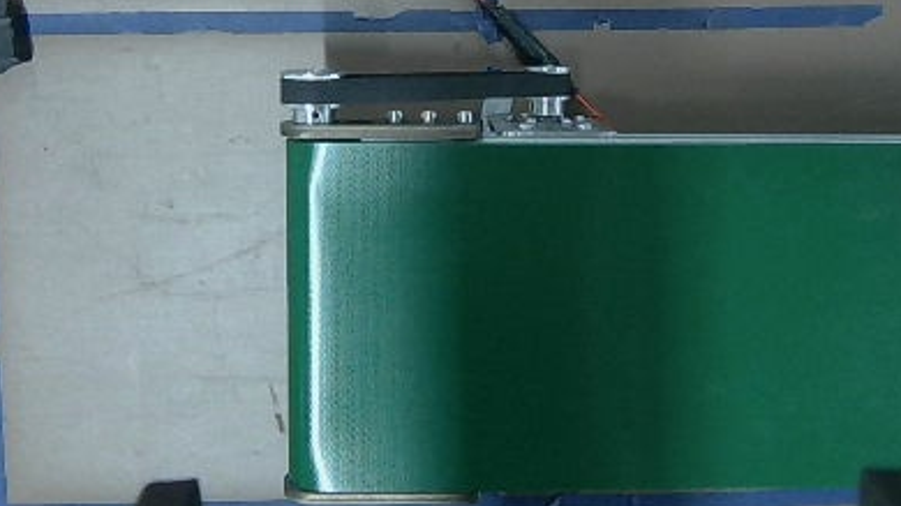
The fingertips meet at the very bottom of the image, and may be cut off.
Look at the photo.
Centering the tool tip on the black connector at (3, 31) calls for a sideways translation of 209 mm to the left.
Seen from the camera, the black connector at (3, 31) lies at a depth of 478 mm.
